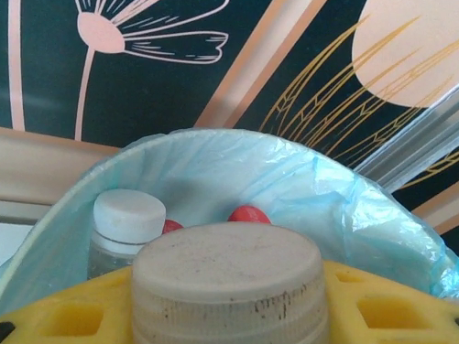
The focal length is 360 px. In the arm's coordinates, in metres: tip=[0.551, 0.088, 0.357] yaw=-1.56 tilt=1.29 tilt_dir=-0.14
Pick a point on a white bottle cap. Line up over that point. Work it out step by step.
White bottle cap: at (227, 292)
Going straight down, the gripper lands at: (228, 282)
Error right in the picture ~ -0.013 m
Error up in the picture ~ -0.015 m
Picture right, in the arm's axes = (cos(yaw), sin(yaw)) = (cos(-1.56), sin(-1.56)) = (0.011, -1.000)
Picture up, in the arm's axes = (-sin(yaw), cos(yaw)) = (1.000, 0.011)
Move = error right * picture right + error up * picture up = -0.013 * (0.011, -1.000) + (-0.015) * (1.000, 0.011) = (-0.015, 0.013) m
New position = tip + move = (0.551, 0.088) + (-0.015, 0.013) = (0.536, 0.101) m
Length of the move = sqrt((-0.015)**2 + 0.013**2) = 0.01985 m
Lined up before the move (within 0.02 m)? 0.01985 < 0.02, so yes
